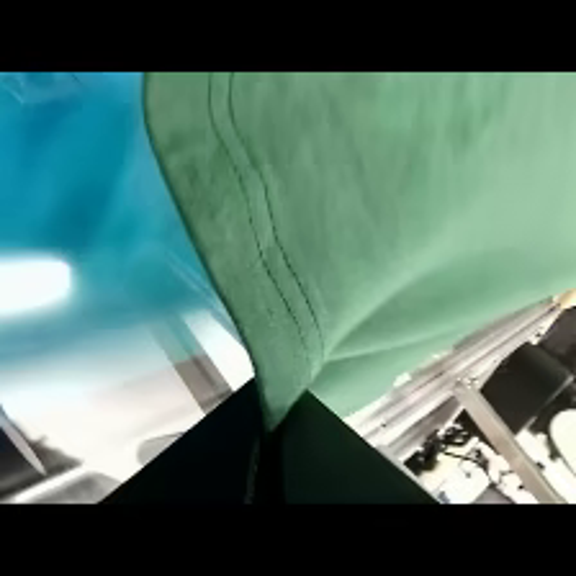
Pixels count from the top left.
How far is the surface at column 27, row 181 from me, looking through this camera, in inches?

The depth of the surface at column 27, row 181 is 6.6 in.

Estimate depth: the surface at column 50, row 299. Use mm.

Seen from the camera, the surface at column 50, row 299 lies at a depth of 206 mm.

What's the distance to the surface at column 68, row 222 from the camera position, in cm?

The camera sees the surface at column 68, row 222 at a depth of 18.8 cm.

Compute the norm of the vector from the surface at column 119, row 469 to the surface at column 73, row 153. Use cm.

In the real scene, the surface at column 119, row 469 and the surface at column 73, row 153 are separated by 20.8 cm, point to point.

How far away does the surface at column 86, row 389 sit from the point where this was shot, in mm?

The surface at column 86, row 389 sits 258 mm from the camera.

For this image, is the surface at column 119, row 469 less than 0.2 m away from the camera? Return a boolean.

False

